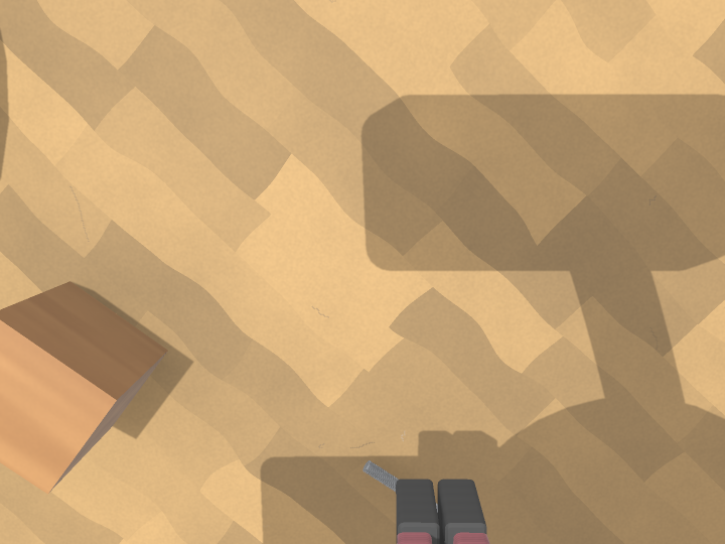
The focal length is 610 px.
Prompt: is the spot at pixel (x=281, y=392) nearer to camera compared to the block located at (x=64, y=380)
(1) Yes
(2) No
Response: 2

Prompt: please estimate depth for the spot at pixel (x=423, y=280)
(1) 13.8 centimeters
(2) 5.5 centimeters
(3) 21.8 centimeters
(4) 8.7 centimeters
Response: 1

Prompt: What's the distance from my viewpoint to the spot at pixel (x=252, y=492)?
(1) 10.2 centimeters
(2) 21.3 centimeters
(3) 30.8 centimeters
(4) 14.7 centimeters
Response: 4

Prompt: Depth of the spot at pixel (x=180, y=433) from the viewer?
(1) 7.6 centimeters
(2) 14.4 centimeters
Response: 2

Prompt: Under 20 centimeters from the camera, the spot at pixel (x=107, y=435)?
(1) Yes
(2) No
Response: 1

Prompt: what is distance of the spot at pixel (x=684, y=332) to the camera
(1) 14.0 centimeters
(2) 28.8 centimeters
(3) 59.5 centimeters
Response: 1

